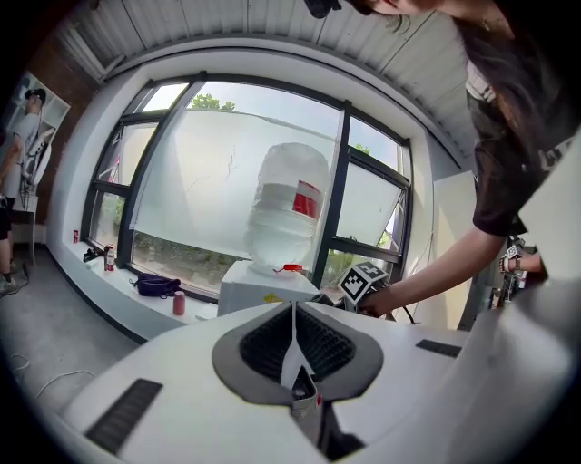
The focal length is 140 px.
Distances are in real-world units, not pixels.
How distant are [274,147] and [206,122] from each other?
1139 millimetres

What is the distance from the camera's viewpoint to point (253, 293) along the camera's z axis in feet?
1.138

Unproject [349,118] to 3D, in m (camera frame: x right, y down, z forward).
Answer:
(0.561, -1.176, 1.085)

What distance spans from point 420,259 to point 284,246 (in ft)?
4.468

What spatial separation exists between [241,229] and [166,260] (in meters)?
0.733

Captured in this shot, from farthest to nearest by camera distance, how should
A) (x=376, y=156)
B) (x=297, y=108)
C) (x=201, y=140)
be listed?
(x=376, y=156) → (x=297, y=108) → (x=201, y=140)

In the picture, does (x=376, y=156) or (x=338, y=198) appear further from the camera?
(x=376, y=156)

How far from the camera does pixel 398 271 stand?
118.9 cm

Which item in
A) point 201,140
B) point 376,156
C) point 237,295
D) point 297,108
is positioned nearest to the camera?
point 237,295

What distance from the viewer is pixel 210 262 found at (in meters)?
0.975

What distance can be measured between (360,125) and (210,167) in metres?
1.604

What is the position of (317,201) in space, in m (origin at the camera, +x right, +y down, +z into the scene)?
(0.083, -0.114, 0.461)

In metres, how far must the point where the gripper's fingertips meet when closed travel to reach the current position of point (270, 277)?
0.340

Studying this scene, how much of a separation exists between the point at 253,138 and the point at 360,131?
3.708 ft

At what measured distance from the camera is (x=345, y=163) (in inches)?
41.98

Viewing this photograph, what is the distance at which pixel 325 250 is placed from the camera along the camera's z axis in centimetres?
101.7

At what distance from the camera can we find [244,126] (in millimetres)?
1000

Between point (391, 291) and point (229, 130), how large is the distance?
1.497 meters

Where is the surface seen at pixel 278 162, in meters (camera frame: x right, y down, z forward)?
(-0.050, -0.240, 0.425)

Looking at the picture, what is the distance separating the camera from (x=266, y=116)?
1.030 meters

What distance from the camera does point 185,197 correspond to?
92.4 cm

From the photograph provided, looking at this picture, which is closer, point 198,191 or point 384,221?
point 198,191

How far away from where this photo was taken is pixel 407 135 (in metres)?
1.220

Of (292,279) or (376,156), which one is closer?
(292,279)

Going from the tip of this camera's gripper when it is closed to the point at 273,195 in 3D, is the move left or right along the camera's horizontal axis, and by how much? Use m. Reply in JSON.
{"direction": "left", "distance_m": 0.068}

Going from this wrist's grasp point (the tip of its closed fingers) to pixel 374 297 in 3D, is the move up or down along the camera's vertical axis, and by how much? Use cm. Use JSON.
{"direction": "down", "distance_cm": 8.7}

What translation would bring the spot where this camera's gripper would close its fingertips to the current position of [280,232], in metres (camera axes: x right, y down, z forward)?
(-0.045, -0.060, 0.302)
